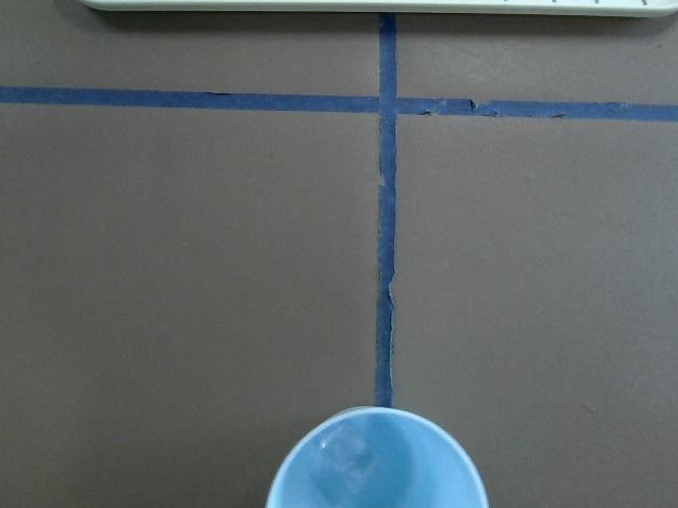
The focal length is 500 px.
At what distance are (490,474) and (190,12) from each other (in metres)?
0.304

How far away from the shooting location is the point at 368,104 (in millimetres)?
286

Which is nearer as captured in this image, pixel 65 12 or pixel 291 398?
pixel 291 398

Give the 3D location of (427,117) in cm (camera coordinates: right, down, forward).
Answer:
(5.0, -7.7, 28.5)

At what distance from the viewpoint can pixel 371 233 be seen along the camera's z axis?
0.274 meters

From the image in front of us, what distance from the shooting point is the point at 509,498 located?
0.253 m

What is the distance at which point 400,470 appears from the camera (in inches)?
9.60

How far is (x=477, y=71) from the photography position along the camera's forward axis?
29.0cm

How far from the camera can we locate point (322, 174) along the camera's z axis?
0.279m

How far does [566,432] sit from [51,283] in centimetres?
28.1

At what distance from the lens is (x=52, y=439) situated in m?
0.255

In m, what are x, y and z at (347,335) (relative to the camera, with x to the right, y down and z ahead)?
(0.004, 0.043, 0.265)

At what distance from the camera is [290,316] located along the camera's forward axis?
266mm

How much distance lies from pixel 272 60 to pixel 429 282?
15.6 centimetres

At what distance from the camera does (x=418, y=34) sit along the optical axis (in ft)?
0.962

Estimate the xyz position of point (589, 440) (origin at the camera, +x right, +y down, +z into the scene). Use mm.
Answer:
(129, 96, 258)

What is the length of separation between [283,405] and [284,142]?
0.143 m

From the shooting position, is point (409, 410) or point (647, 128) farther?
point (647, 128)

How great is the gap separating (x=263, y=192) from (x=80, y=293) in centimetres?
11.1

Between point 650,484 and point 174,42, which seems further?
point 174,42

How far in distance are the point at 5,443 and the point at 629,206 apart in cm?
35.4
